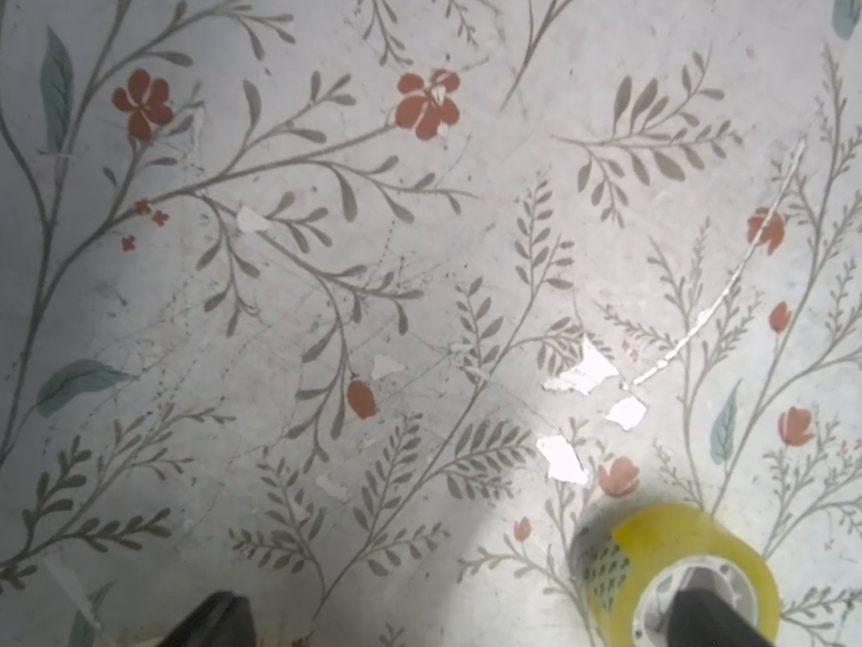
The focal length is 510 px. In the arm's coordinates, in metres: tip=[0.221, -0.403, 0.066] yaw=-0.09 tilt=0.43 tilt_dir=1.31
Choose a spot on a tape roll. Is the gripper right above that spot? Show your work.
Tape roll: pixel (658, 551)
Going straight down, the gripper lands at: (441, 503)
Offset right in the picture ≈ 0.058 m
Offset up in the picture ≈ -0.008 m
Picture right, in the arm's axes = (cos(yaw), sin(yaw)) = (cos(-0.09), sin(-0.09)) = (0.996, -0.090)
Picture up, in the arm's axes = (-sin(yaw), cos(yaw)) = (0.090, 0.996)
Move = offset right * picture right + offset up * picture up = 0.058 * (0.996, -0.090) + (-0.008) * (0.090, 0.996) = (0.057, -0.013) m
New position = tip + move = (0.221, -0.403) + (0.057, -0.013) = (0.278, -0.416) m
Distance to move = sqrt(0.057^2 + (-0.013)^2) = 0.058 m
Lined up (within 0.02 m)? 0.058 >= 0.02, so no
